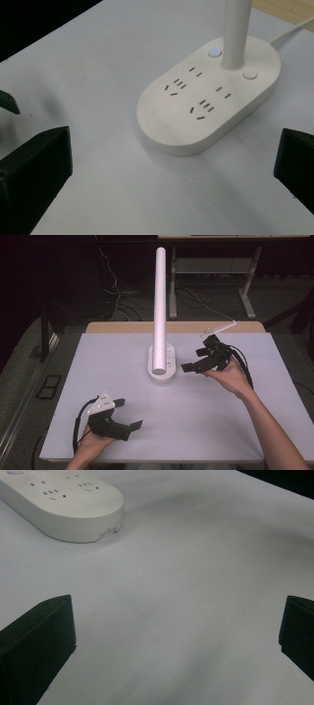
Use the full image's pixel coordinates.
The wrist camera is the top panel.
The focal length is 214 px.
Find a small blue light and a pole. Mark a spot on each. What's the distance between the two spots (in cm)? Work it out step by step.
Small blue light: at (214, 52), depth ~ 25.7 cm
Pole: at (236, 29), depth ~ 19.6 cm
Gap across the image ~ 0.4 cm
Depth gap = 25.7 - 19.6 = 6.1 cm
Straight-line distance = sqrt(gap across the image**2 + depth gap**2) = sqrt(0.4**2 + 6.1**2) = 6.1 cm
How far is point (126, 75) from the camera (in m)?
0.320
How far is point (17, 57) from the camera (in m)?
0.423
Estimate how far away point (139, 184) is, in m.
0.228
